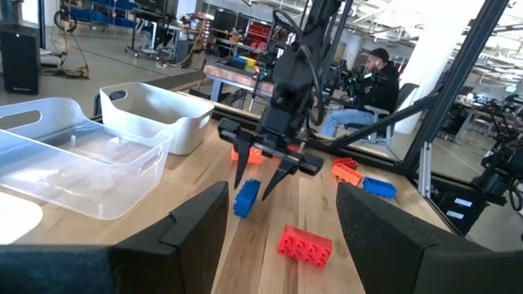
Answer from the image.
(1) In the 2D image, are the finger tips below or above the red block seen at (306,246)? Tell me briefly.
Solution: In the 2D image, the finger tips are above the red block seen at (306,246).
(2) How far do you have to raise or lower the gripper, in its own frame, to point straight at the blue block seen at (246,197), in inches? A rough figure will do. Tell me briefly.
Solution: Move the gripper 5 inches down.
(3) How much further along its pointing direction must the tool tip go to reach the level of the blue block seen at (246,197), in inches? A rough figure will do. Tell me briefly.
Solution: About 9 inches, forward only.
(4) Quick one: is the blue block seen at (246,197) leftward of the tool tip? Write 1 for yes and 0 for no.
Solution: 1
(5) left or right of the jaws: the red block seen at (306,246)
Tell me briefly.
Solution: That's right.
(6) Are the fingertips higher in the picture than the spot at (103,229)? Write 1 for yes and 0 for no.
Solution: 1.
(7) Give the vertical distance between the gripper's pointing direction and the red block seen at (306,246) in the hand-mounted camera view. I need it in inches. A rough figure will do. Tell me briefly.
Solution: 7 inches down in the tool frame.
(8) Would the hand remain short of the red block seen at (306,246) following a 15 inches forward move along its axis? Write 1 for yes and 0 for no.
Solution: 0
